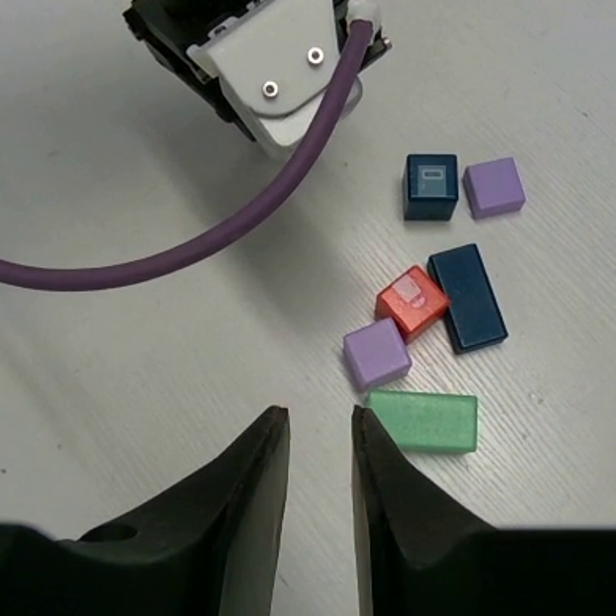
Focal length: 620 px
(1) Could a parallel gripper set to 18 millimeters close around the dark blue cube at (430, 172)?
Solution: No
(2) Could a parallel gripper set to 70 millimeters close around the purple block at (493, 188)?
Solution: Yes
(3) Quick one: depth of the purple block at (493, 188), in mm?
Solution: About 370 millimeters
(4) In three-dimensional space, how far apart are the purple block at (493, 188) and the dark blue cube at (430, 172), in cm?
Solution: About 4.3 centimeters
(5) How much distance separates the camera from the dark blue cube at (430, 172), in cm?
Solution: About 35.6 centimeters
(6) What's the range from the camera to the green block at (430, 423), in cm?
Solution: About 32.8 centimeters
